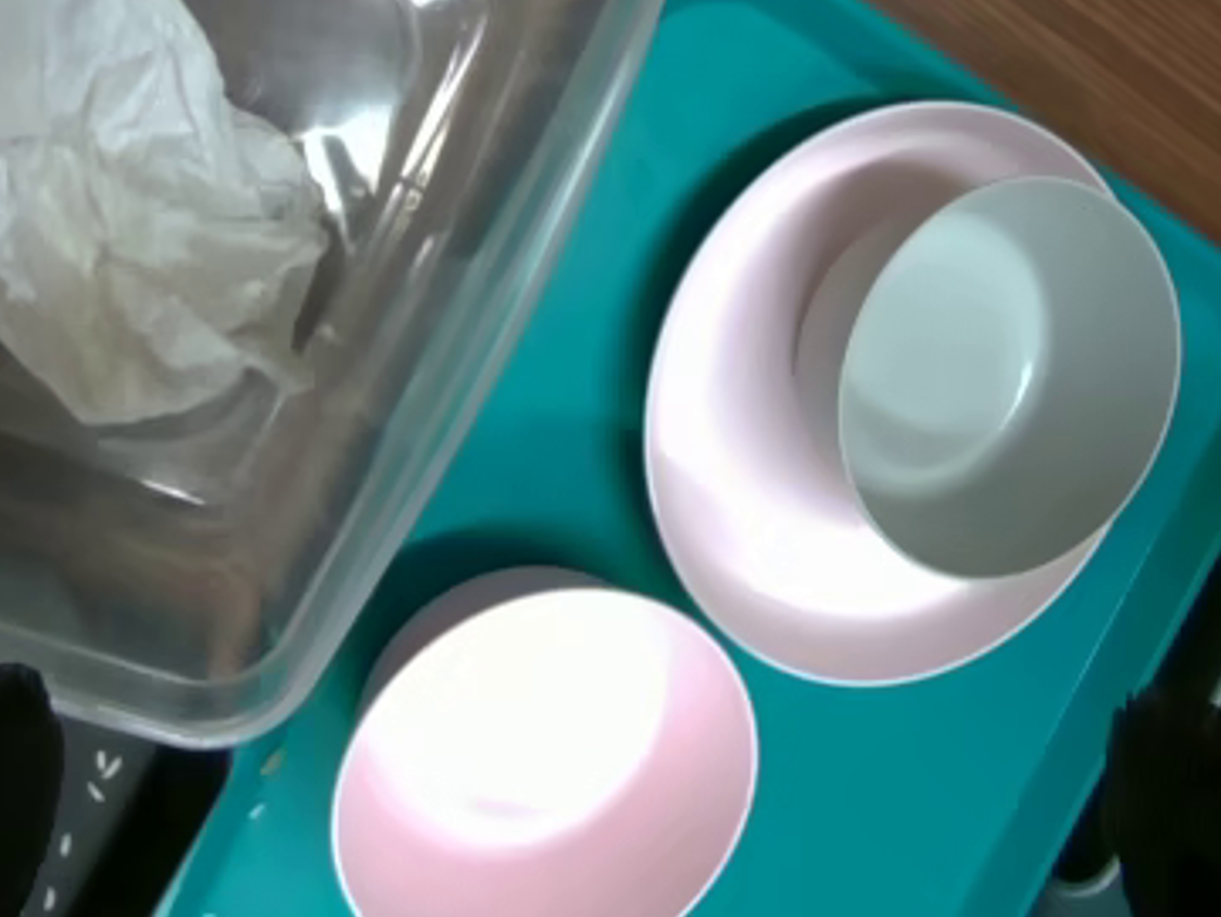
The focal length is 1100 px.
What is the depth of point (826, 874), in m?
0.395
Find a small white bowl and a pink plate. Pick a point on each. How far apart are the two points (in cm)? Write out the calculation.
Small white bowl: at (553, 756), depth ≈ 33.9 cm
Pink plate: at (806, 587), depth ≈ 36.0 cm
Difference across the image ≈ 9.5 cm
Depth difference = 36.0 - 33.9 = 2.1 cm
Total distance = √(difference across the image² + depth difference²) = √(9.5² + 2.1²) = 9.7 cm
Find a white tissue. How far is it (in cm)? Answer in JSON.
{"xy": [25, 133], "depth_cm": 24.0}
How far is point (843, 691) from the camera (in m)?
0.382
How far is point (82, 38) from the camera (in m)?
0.244
